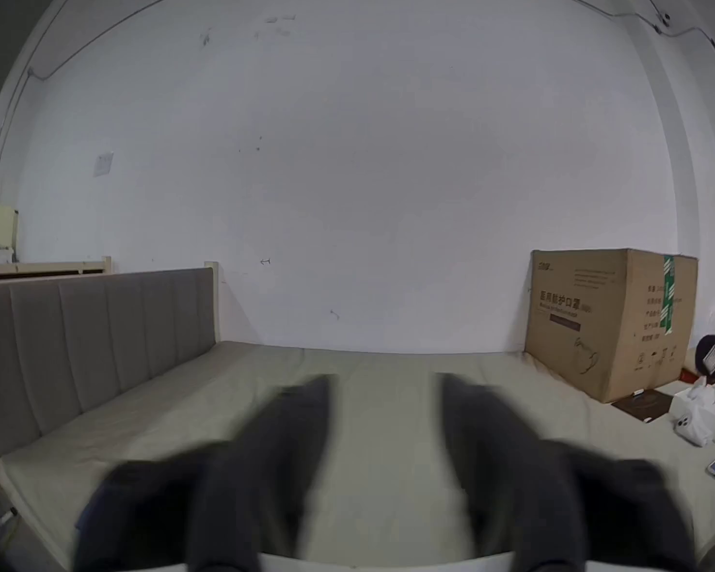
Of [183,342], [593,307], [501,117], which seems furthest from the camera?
[501,117]

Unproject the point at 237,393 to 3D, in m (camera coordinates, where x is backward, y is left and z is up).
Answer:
(-0.760, 0.369, -0.331)

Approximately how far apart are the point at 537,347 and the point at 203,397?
1315mm

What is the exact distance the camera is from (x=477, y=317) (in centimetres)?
118.9

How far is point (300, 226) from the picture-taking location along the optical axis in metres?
1.204

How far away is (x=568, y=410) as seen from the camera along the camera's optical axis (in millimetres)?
599

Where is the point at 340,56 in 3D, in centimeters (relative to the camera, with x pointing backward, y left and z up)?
(-110.3, 12.0, 118.6)

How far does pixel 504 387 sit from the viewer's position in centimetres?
81.5

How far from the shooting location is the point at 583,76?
96.6 cm

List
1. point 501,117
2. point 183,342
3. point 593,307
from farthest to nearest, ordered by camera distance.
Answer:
point 501,117, point 183,342, point 593,307

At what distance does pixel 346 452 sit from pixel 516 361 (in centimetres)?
86.8

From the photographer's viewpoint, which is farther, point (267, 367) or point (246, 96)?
point (246, 96)

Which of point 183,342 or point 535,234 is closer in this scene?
point 183,342

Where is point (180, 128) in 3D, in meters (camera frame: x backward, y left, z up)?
(-1.199, 1.037, 0.860)

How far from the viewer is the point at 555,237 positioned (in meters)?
1.118

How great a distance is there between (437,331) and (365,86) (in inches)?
48.73

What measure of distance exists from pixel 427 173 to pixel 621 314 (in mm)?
962

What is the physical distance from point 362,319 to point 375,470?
0.779 meters

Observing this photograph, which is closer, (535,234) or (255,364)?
(255,364)

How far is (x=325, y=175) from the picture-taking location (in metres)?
1.173

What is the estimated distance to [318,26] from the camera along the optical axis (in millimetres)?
1089

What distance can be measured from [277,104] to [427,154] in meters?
0.793

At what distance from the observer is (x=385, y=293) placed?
1.207 m
